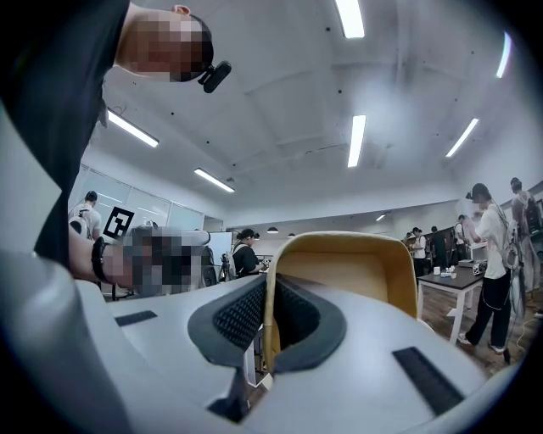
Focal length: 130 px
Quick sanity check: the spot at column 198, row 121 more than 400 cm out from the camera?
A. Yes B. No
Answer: B
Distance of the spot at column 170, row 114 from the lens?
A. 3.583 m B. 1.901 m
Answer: B
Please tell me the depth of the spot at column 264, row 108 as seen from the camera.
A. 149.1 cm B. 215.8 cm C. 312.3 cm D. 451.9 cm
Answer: B
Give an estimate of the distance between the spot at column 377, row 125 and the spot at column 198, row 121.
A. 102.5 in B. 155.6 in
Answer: B
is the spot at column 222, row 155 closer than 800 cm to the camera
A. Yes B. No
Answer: A
